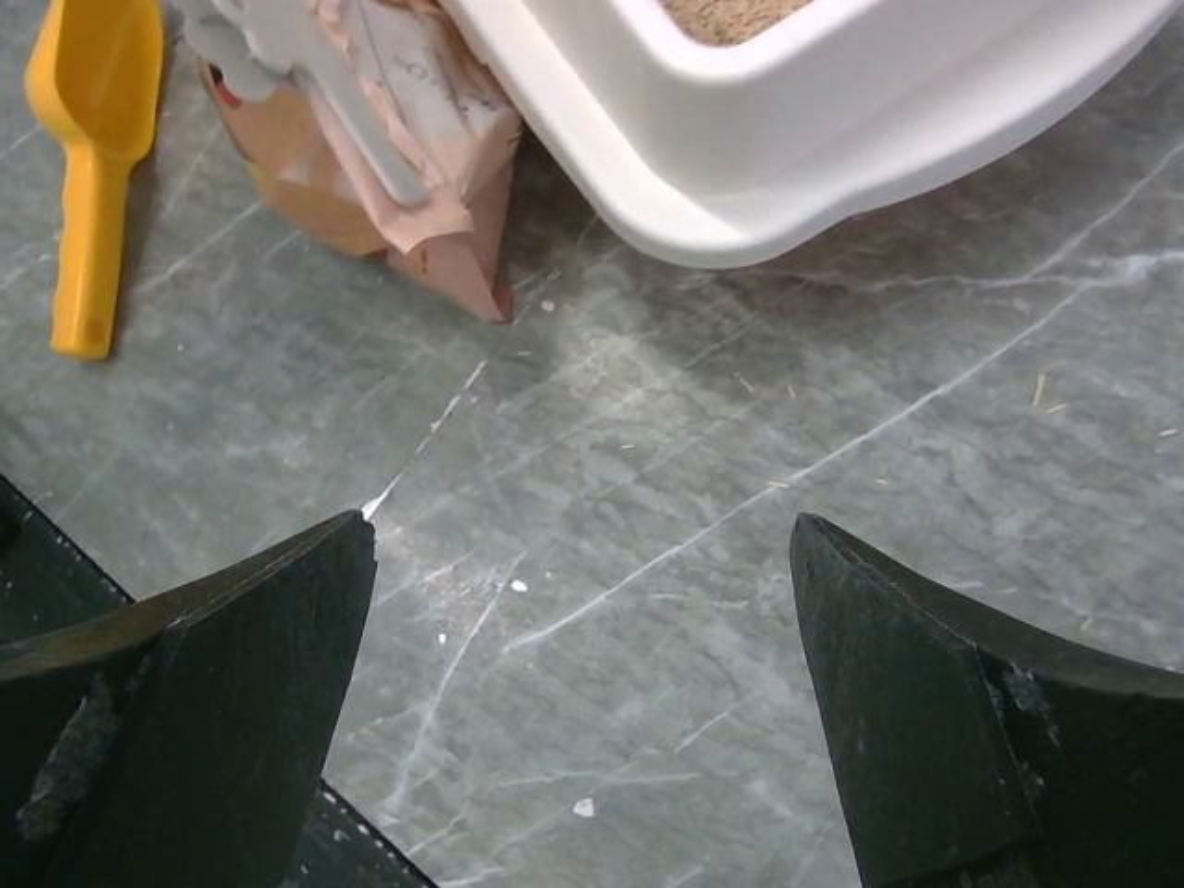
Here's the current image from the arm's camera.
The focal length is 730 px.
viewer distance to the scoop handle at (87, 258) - 15.2 in
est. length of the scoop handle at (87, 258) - 4.3 in
